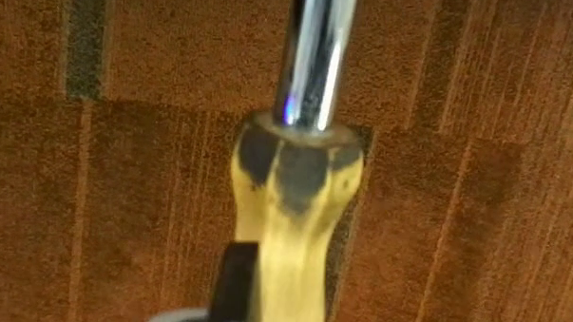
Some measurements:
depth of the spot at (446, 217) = 120.1 centimeters.
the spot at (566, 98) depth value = 116.3 centimeters.
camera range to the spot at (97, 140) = 102.4 centimeters.
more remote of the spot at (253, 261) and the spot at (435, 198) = The spot at (435, 198).
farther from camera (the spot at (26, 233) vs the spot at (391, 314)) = The spot at (391, 314).
